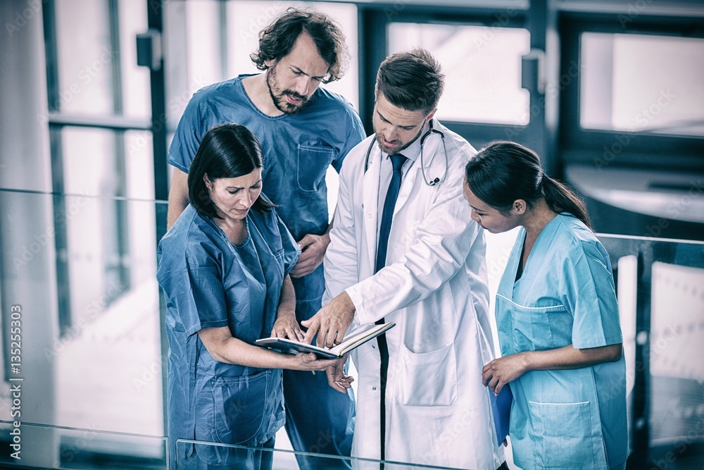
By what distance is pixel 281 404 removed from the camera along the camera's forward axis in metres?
2.64

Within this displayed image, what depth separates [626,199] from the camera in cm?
405

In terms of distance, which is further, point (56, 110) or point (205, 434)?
point (56, 110)

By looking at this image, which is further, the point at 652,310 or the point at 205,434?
the point at 652,310

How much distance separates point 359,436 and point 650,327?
3.48ft

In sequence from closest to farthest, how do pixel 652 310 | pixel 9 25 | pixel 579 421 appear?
pixel 579 421 < pixel 652 310 < pixel 9 25

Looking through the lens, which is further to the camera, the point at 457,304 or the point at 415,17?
the point at 415,17

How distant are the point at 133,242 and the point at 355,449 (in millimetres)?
1540

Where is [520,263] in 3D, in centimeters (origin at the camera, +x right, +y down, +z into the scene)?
(45, 7, 232)

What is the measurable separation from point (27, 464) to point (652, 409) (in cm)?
202

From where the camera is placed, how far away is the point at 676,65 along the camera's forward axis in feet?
13.5

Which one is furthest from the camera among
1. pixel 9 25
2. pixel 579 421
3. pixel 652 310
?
pixel 9 25

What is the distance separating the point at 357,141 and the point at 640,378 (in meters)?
1.25

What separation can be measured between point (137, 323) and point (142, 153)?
82.5 inches

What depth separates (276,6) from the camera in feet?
13.9

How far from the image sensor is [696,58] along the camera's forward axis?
409 centimetres

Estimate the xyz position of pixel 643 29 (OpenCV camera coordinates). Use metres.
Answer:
(1.35, -0.95, 4.03)

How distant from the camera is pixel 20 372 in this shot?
343 cm

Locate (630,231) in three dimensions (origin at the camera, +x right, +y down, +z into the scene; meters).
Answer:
(1.27, -0.02, 3.97)

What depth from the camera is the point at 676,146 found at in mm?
4145

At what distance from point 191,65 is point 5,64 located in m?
0.85

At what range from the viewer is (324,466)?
230 cm

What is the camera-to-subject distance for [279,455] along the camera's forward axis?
233cm
